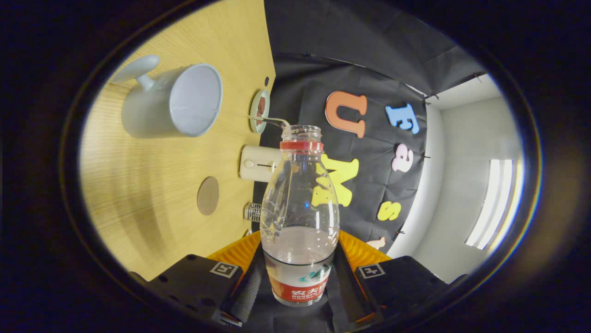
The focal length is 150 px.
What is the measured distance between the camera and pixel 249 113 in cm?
51.5

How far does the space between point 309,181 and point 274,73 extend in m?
0.857

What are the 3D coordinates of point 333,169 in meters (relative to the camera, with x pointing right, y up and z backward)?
(0.207, 0.022, -0.928)

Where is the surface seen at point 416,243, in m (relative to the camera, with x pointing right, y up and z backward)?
(1.671, -1.175, -1.435)

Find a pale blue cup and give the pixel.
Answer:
(178, 102)

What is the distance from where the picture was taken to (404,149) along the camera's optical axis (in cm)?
102.0

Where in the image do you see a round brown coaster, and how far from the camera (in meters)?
(208,195), 0.341 meters

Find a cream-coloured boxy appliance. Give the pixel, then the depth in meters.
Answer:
(258, 163), 0.490 meters

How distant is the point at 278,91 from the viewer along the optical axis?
77.3 centimetres

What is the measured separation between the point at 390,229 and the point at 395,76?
5.095 ft

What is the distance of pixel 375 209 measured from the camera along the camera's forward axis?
1072mm

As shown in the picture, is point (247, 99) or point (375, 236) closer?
point (247, 99)

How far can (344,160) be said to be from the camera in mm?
932

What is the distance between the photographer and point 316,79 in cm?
78.3

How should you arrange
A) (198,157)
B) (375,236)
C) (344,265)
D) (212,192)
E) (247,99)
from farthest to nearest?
(375,236) → (247,99) → (212,192) → (198,157) → (344,265)

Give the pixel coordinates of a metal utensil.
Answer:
(272, 120)

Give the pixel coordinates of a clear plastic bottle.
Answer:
(300, 208)

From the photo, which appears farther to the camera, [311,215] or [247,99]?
[247,99]

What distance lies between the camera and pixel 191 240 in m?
0.252

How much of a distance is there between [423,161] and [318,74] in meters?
1.260

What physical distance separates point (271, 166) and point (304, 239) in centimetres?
42.5

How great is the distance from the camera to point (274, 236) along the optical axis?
0.092 m

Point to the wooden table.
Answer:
[148,194]
